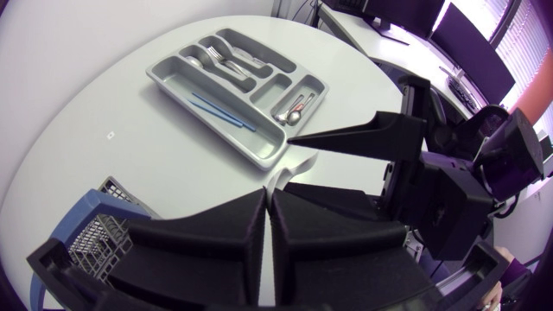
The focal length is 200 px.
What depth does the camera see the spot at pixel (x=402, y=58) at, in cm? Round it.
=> 80 centimeters
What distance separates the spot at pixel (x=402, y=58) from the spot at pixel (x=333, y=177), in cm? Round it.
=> 89 centimeters
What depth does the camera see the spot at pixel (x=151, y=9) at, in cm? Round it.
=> 45 centimeters
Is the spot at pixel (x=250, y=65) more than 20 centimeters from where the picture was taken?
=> yes
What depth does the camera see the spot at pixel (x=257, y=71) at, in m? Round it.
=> 0.47 meters
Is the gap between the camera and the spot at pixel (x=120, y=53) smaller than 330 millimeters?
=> no
